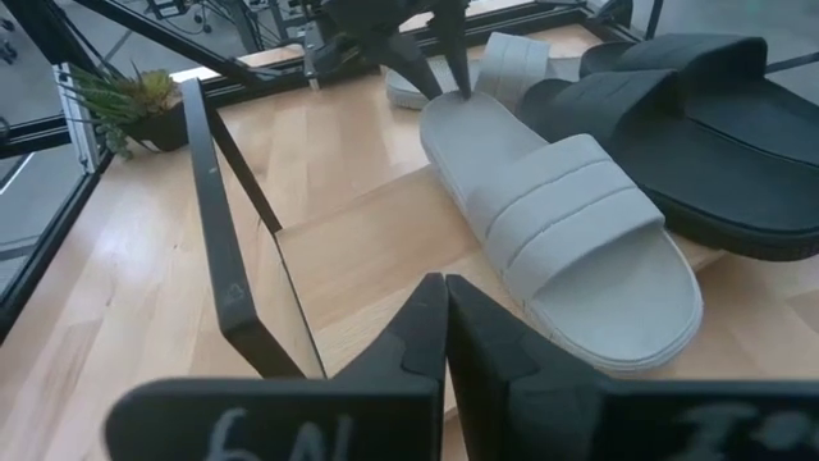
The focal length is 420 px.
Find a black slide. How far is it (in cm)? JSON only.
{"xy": [740, 104], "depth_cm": 31.0}
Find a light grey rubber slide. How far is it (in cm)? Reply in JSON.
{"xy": [584, 255], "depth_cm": 21.9}
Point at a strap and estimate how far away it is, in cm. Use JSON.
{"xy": [561, 204], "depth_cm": 23.6}
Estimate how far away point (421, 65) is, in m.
0.362
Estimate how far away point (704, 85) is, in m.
0.322
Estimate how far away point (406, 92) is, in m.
0.518
